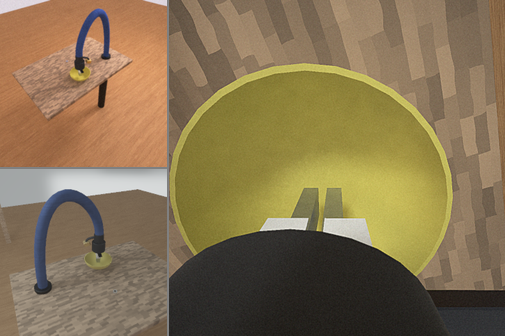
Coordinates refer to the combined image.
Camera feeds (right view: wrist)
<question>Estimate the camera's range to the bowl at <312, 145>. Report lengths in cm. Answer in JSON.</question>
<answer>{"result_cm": 14}</answer>
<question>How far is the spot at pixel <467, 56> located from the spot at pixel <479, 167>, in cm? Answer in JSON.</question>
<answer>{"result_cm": 9}</answer>
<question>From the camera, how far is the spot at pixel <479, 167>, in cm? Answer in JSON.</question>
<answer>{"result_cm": 15}</answer>
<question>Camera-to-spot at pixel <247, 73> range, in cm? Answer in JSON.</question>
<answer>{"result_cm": 13}</answer>
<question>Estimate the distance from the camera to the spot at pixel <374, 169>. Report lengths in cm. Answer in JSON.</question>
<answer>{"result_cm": 14}</answer>
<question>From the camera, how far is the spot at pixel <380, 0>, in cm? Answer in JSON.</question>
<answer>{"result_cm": 11}</answer>
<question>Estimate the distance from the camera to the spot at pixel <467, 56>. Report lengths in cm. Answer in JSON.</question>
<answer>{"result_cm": 12}</answer>
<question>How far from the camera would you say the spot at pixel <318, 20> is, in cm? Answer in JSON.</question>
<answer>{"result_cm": 12}</answer>
